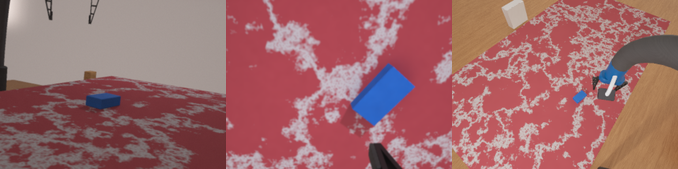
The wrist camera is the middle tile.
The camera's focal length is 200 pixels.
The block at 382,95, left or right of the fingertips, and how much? Approximately 0.09 meters to the right.
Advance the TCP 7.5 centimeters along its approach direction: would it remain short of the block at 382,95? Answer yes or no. yes
